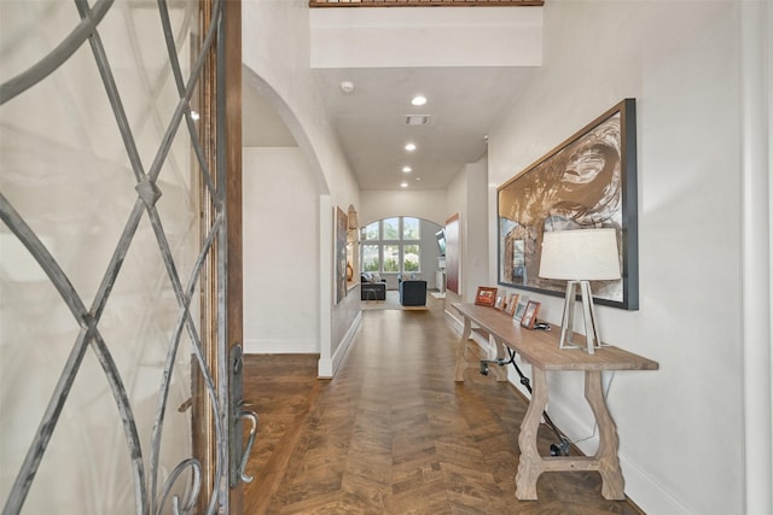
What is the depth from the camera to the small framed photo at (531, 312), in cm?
244.5
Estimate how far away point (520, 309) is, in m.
2.705
